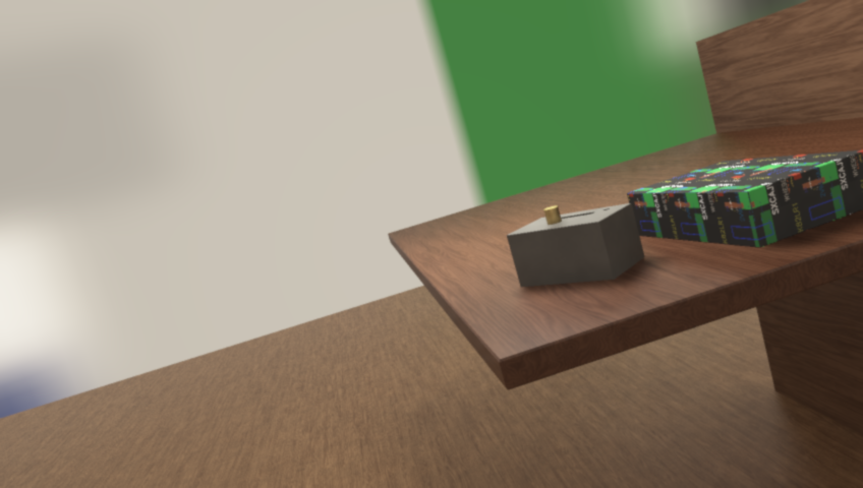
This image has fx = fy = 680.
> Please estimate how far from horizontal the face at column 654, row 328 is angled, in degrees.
90
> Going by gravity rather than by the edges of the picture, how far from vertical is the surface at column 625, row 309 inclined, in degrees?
90
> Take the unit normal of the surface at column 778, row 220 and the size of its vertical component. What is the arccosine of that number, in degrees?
90
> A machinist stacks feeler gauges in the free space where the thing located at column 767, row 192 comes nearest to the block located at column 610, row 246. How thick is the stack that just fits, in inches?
2.5
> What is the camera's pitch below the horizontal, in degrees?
8
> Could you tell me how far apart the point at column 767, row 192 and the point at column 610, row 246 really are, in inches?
6.7
